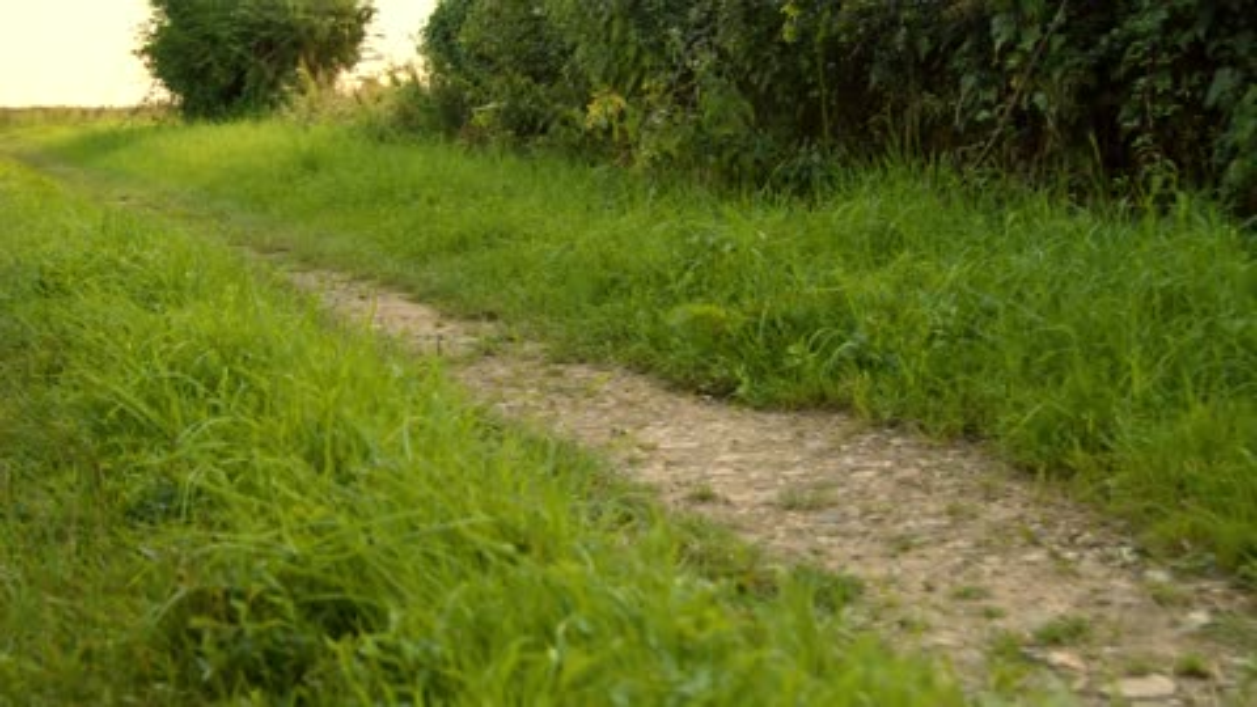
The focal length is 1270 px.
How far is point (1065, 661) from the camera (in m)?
2.543
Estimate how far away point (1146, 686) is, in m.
2.441
